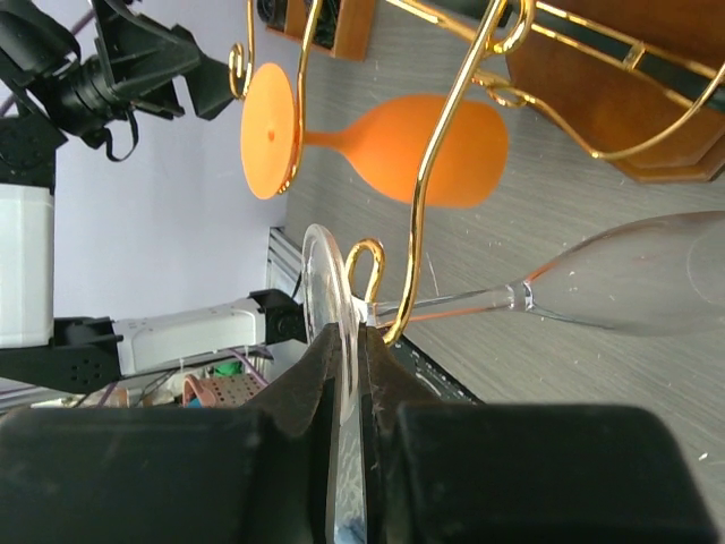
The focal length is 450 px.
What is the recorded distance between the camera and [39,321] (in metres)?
0.48

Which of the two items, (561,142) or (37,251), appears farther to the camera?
(37,251)

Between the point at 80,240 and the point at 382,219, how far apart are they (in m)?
0.55

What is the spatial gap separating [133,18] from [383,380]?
41.8 centimetres

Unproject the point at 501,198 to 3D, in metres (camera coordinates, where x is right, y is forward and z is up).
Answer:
(0.149, 0.456, 0.080)

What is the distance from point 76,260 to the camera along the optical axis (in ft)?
2.63

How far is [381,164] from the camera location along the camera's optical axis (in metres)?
0.30

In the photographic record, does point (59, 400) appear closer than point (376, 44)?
No

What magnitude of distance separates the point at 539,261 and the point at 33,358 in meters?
0.54

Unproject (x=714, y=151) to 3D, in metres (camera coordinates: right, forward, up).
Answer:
(0.241, 0.296, 0.085)

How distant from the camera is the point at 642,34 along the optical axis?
1.047 feet

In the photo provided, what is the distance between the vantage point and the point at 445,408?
0.04 metres

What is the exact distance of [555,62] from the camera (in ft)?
1.23

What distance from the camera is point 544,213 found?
0.42 metres

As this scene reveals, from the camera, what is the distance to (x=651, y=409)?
35.5cm

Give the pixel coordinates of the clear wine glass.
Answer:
[640, 272]

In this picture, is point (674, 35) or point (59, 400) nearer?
point (674, 35)

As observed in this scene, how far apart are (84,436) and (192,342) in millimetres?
596
